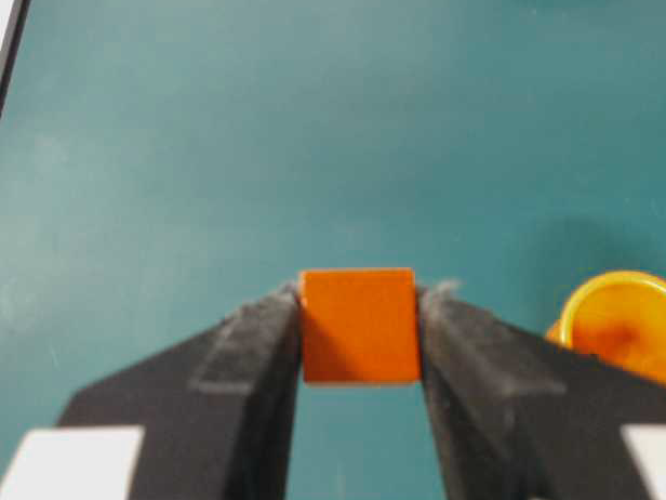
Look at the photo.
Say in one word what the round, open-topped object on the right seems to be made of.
Plastic
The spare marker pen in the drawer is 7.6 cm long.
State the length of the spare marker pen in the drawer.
7.6 cm
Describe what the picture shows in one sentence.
A gripper with dark fingers is at an orange block above a teal surface, with a yellow-orange cup off to the right.
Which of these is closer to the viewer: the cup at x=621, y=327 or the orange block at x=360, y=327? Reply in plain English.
The orange block is the nearer one.
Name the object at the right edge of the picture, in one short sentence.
It is a yellow-orange cup, partly cut off by the edge of the picture.
